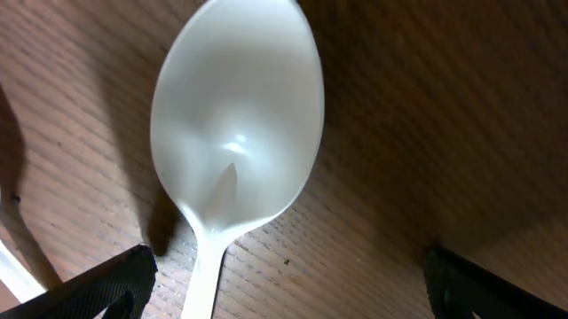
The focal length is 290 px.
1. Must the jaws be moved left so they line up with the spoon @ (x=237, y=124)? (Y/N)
Y
